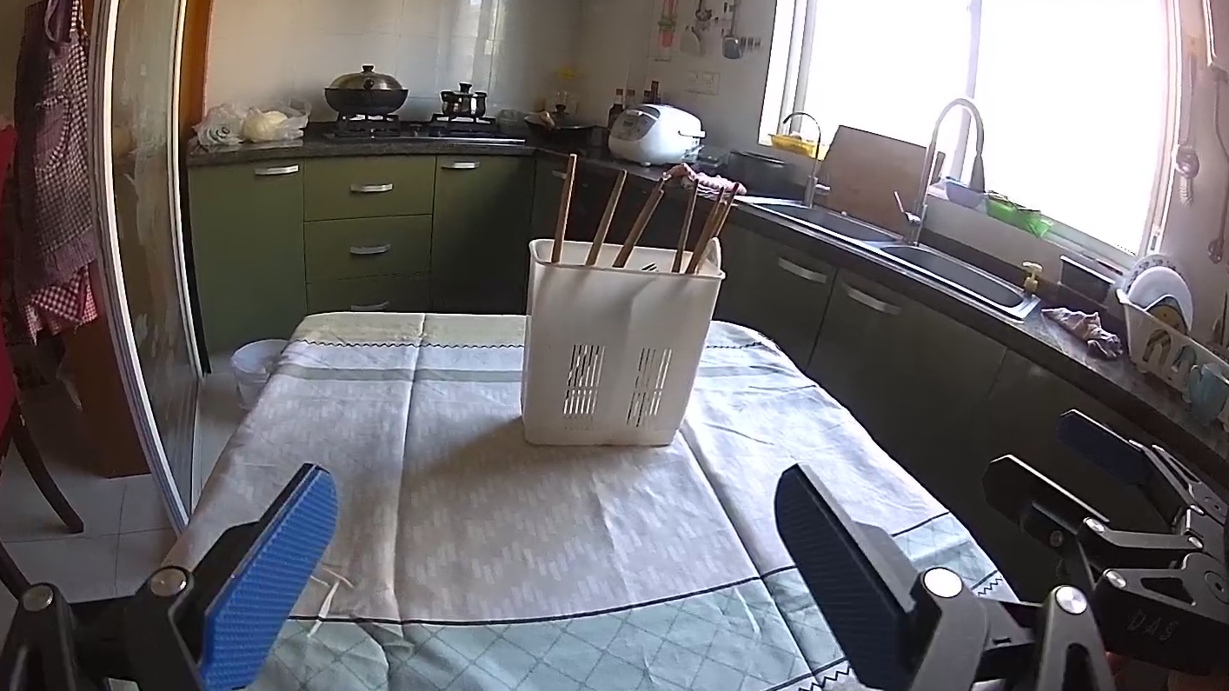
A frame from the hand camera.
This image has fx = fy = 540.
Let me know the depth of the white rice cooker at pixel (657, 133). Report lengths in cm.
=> 168.0 centimeters
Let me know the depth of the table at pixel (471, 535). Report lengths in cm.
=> 33.5 centimeters
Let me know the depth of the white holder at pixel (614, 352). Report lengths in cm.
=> 40.3 centimeters
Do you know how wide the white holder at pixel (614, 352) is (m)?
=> 0.138 meters
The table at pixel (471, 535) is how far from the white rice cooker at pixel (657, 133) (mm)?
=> 1600 millimeters
